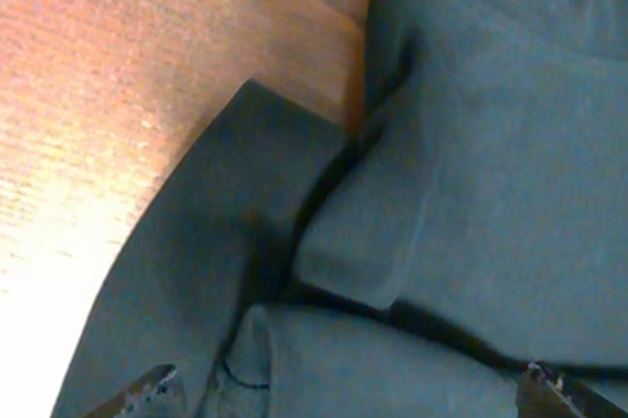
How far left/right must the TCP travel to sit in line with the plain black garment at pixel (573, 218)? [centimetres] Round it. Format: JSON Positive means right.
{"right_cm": 11}
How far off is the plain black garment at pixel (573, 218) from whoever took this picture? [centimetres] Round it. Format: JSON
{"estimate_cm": 25}
